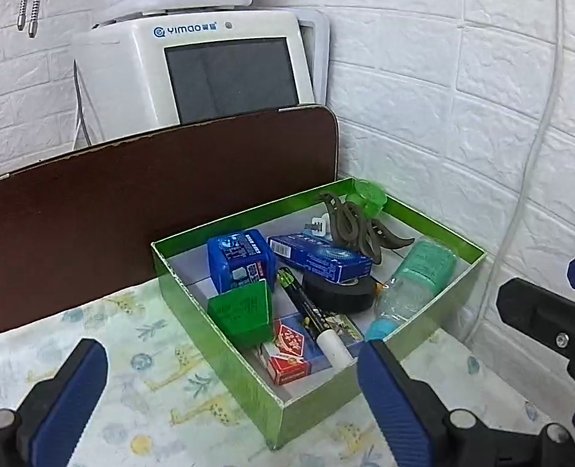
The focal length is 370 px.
* **the green box at 230,361 z distance from camera (m):** 0.246
* **measured distance the green block at 242,313 to the spot at 535,327 (m):** 0.242
* **camera range to the marker at 307,319 (m):** 0.314
* **foreground pick, the green block at 242,313 vs the screen at 212,71:** green block
* **the black tape roll at 340,291 distance to camera (m):** 0.333
